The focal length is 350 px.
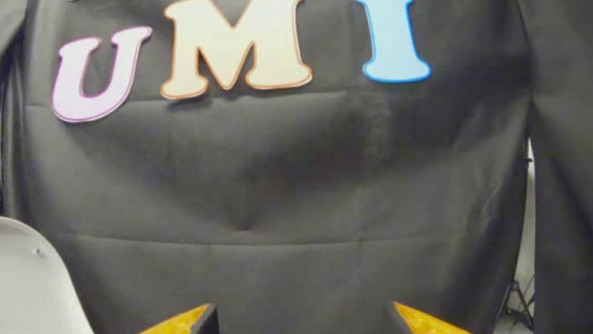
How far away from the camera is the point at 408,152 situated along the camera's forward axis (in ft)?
2.600

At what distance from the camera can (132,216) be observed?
0.782 meters

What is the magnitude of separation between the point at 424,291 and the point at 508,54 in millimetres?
772

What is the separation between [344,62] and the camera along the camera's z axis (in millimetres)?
758

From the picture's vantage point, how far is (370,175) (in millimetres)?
795

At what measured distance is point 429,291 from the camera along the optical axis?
2.643ft

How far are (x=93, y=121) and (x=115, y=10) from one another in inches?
13.78

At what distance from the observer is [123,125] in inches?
29.79

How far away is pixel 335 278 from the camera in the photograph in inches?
31.54

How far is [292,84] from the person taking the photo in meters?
0.746

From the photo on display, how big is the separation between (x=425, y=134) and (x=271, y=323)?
0.661 meters

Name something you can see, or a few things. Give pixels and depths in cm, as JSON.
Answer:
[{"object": "black cloth wall", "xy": [297, 203], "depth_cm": 79.4}]

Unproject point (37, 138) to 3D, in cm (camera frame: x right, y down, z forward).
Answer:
(-69.8, -9.2, 75.8)

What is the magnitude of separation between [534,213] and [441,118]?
503 millimetres

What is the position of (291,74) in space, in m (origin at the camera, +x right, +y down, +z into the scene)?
(-0.011, -0.232, 0.743)
